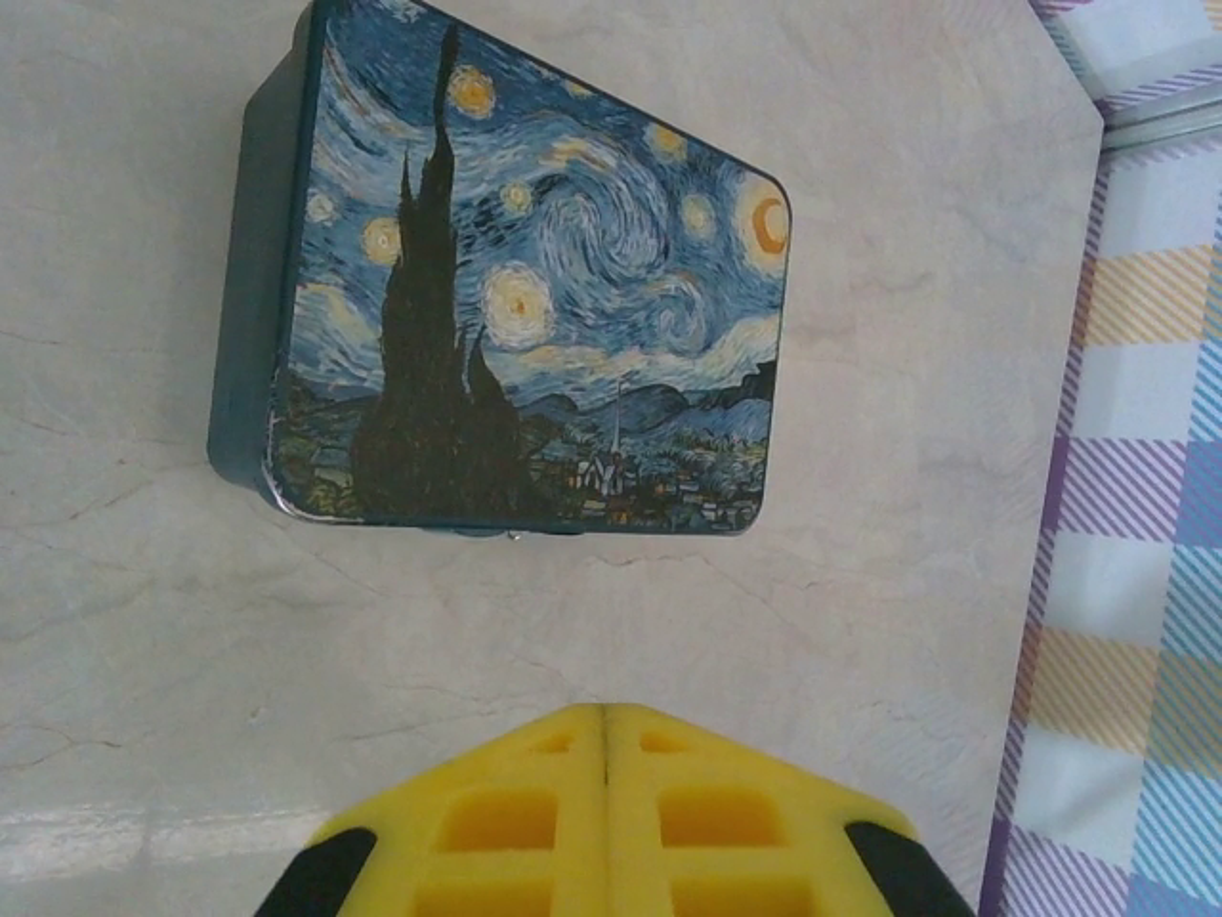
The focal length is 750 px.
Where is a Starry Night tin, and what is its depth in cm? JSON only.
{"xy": [506, 291], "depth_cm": 20.1}
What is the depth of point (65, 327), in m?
0.202
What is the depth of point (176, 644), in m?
0.223
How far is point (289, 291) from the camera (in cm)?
16.7
